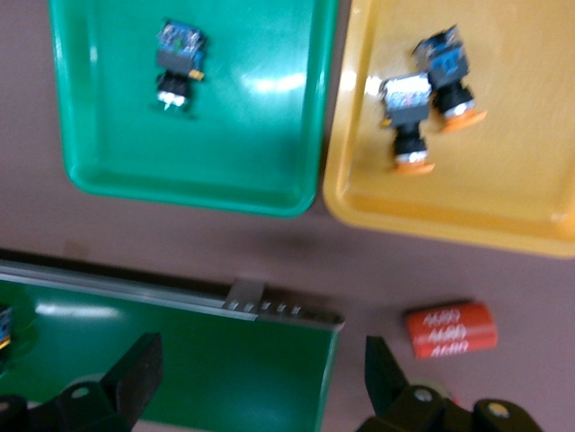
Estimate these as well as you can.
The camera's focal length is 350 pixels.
(1) Assuming x increases rightward, does the yellow tray at pixel <499, 188> have a smaller x-coordinate than the image's centre pixel?
Solution: no
(2) If this photo were printed on thin paper and viewed from the back against a light, which side would the yellow tray at pixel <499, 188> be on, right or left?
Solution: left
